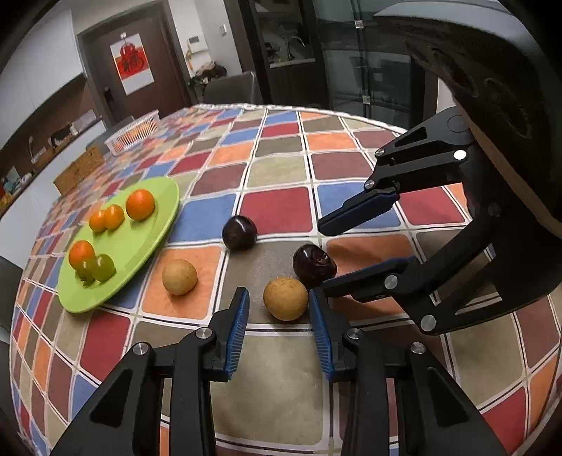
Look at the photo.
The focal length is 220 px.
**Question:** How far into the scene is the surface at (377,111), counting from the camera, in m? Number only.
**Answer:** 1.030

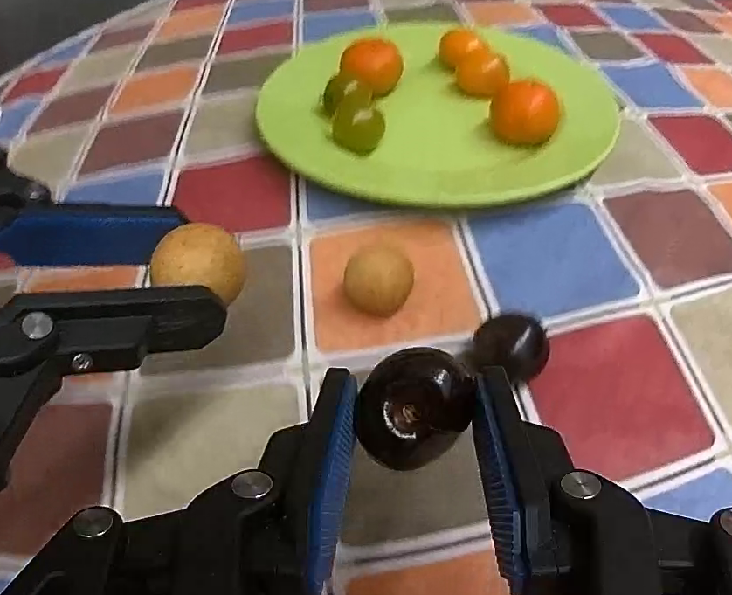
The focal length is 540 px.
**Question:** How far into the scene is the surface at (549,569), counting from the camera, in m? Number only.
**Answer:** 0.066

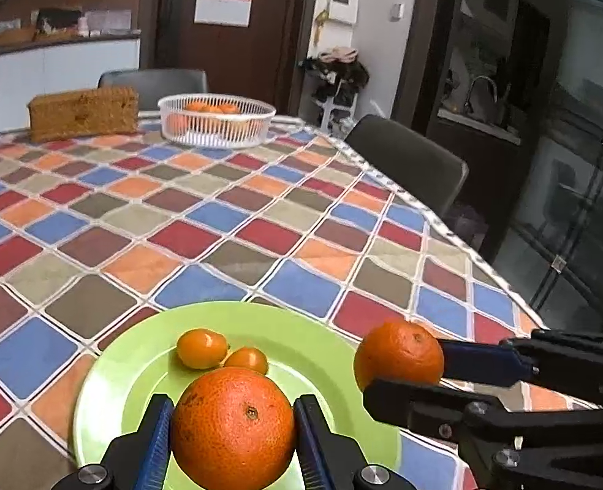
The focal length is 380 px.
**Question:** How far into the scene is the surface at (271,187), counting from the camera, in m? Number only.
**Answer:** 0.601

